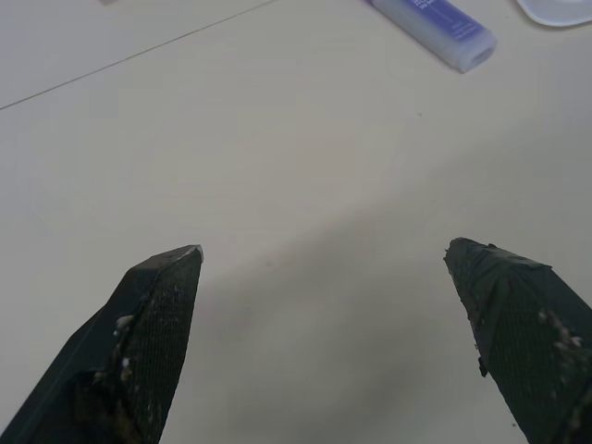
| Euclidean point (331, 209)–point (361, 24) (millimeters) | 138 |
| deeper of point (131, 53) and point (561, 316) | point (131, 53) |
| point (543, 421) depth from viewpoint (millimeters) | 65 |
